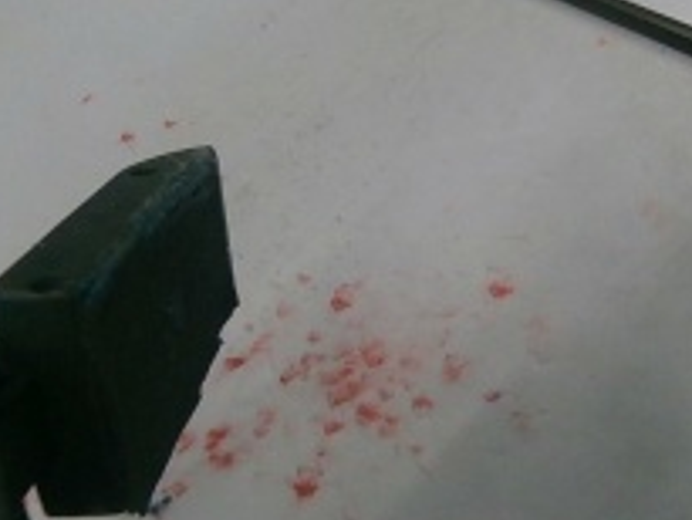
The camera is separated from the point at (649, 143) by 14.3 cm.
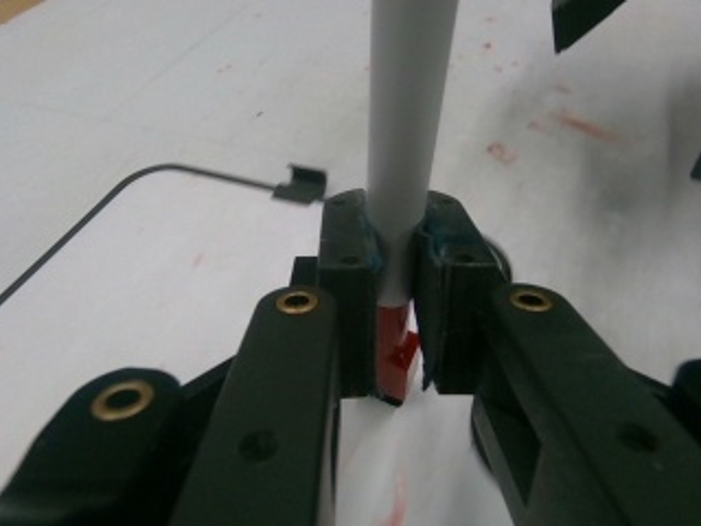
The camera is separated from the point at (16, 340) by 15.3 cm.
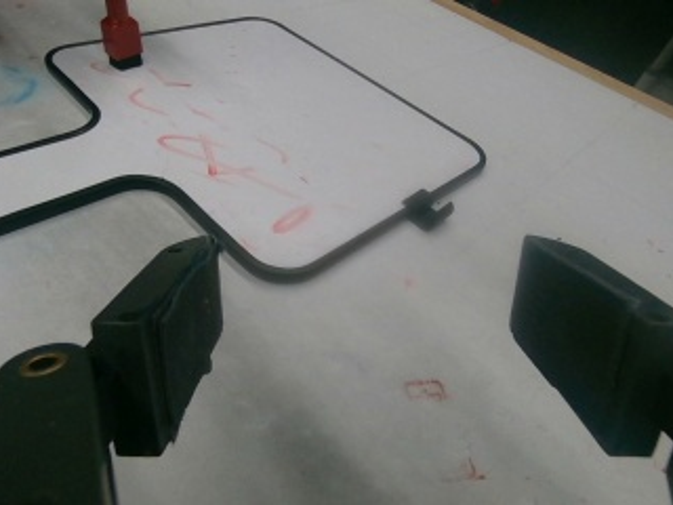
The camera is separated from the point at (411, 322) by 16.9 cm.
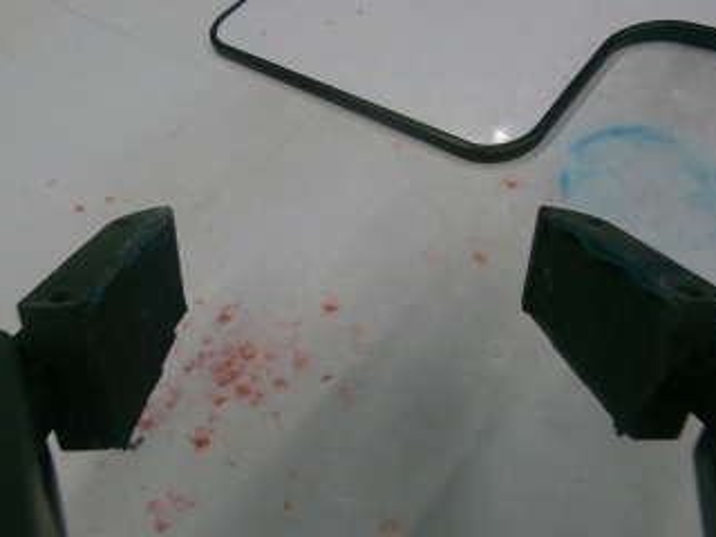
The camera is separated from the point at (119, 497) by 12.3 cm.
